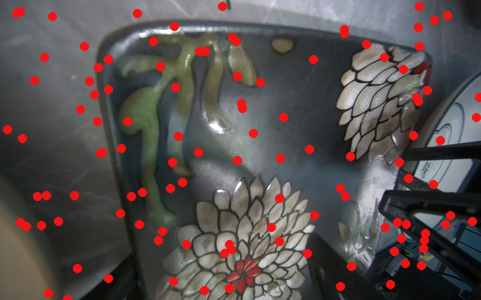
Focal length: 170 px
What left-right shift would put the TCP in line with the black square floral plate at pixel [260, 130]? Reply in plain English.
From here, 0.6 in right.
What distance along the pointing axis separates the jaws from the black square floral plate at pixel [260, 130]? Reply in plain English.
Still 1.0 in.
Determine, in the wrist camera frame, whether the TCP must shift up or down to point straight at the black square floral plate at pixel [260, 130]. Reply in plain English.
Go up to aim at the black square floral plate at pixel [260, 130].
